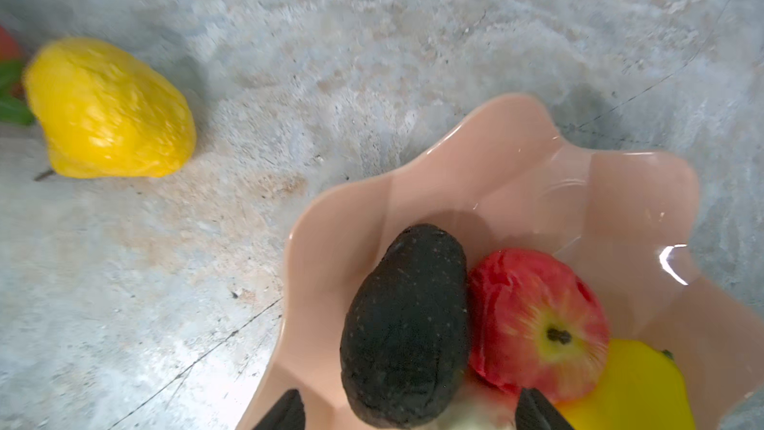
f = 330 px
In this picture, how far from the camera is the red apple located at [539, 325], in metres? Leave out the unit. 0.135
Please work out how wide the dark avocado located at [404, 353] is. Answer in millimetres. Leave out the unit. 49
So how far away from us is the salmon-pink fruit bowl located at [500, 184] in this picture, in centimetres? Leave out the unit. 17.4
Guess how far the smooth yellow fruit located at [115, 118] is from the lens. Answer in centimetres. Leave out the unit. 12.7
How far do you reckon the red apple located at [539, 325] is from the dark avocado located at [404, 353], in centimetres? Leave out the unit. 5.7
